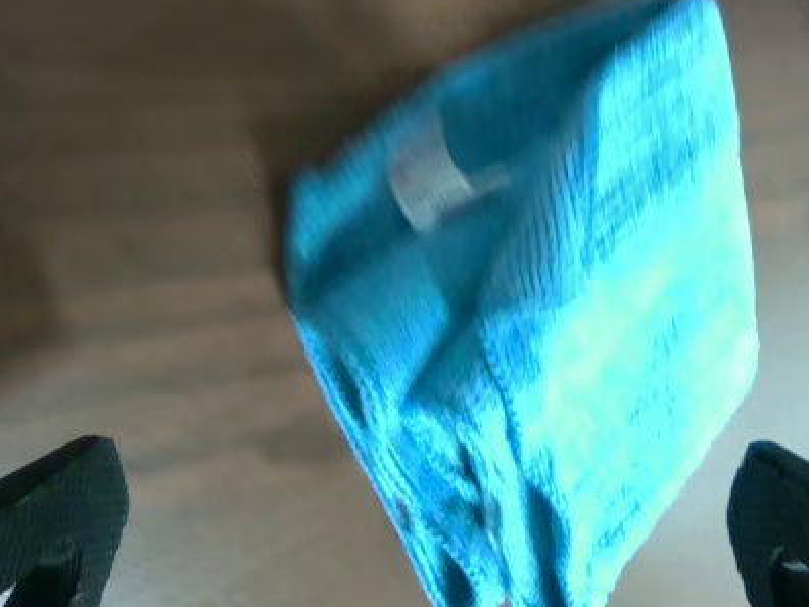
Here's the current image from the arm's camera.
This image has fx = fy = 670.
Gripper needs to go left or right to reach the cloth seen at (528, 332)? Right.
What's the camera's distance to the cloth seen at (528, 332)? 13 cm.
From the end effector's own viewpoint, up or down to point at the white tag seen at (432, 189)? Up.
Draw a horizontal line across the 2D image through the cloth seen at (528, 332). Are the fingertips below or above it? Below.
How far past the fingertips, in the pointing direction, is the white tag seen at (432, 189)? 7 cm.
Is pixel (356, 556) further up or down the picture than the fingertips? Down.
